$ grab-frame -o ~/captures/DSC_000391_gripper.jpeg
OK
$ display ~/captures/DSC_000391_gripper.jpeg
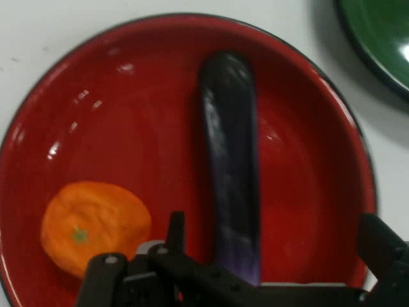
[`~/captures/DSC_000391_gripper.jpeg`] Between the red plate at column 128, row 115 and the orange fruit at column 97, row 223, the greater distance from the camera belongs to the red plate.
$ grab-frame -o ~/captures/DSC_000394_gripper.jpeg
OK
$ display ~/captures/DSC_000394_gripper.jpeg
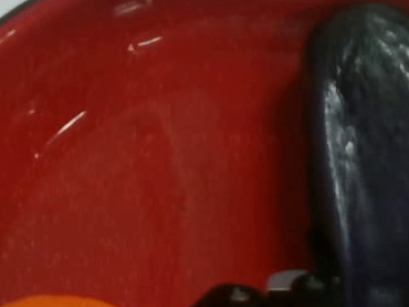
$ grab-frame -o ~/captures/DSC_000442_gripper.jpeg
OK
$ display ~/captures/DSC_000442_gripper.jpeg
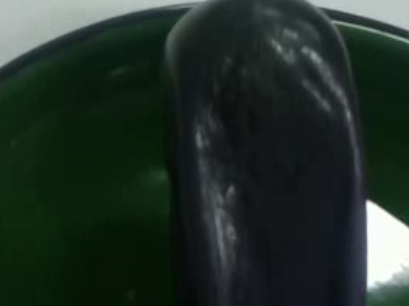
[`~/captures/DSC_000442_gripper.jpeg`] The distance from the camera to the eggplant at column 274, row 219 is 0.160 m.
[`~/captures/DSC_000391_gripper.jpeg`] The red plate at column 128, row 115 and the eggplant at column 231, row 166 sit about 0.091 m from each other.
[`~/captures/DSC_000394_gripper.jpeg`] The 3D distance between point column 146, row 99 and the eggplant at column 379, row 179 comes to 0.103 m.
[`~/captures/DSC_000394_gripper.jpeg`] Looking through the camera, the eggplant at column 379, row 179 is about 0.155 m away.
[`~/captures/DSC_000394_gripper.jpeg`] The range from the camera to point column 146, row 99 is 0.234 m.
